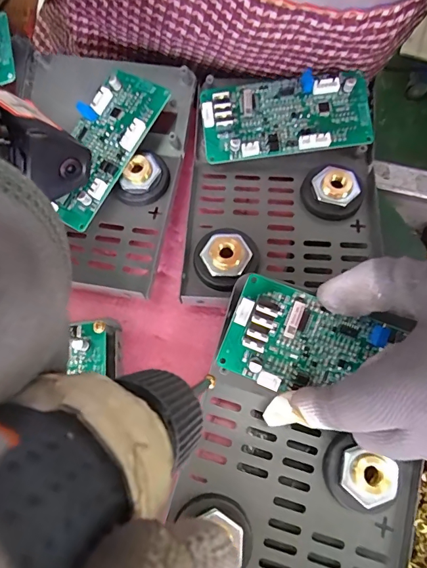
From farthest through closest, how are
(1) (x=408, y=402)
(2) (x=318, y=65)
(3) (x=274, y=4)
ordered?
(2) (x=318, y=65) > (3) (x=274, y=4) > (1) (x=408, y=402)

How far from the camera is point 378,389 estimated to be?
0.148 meters

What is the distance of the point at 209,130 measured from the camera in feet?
0.839

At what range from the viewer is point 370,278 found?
17.3 cm

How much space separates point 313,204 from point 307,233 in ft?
0.061

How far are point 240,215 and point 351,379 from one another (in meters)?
0.127

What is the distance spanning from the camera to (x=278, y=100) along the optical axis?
10.08 inches

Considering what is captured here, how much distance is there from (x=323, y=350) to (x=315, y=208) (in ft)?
0.312

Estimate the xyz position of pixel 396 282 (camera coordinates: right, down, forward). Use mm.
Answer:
(76, -1, 165)

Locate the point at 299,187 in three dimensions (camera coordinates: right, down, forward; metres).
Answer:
(0.056, -0.062, 0.257)

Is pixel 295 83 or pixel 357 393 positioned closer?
pixel 357 393

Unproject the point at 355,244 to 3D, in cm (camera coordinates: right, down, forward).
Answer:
(8.7, -2.4, 24.2)

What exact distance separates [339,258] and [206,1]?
162 mm

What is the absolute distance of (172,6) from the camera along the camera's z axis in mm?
226

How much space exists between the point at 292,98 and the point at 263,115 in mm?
22

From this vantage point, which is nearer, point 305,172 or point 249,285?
point 249,285

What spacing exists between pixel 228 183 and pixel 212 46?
84 mm

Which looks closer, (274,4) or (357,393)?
(357,393)

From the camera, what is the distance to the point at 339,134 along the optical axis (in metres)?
0.251

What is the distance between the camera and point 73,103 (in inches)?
11.27

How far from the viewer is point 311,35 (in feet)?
0.726

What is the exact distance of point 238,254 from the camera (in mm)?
227

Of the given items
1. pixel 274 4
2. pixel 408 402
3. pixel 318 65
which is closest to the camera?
pixel 408 402
